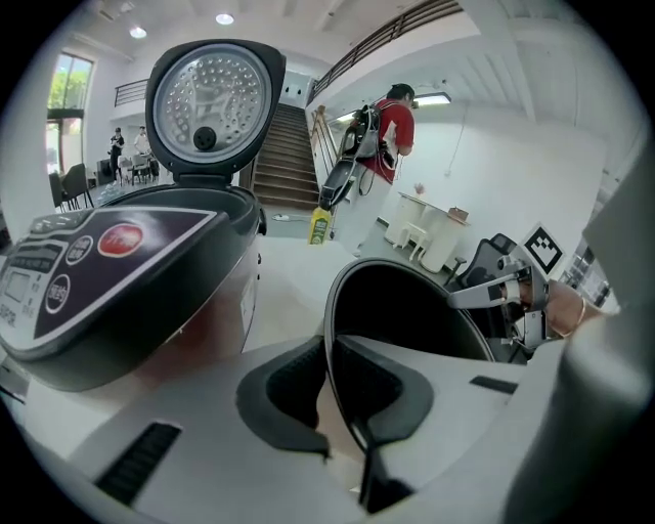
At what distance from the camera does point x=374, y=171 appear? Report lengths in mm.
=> It's roughly 1037 mm from the lens.
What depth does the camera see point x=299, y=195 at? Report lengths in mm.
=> About 2535 mm.
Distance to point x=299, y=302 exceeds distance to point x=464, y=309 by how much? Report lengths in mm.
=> Something like 156 mm.
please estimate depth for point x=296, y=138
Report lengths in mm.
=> Point x=296, y=138 sits about 3106 mm away.
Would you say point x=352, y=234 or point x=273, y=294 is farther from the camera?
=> Point x=352, y=234, by depth.
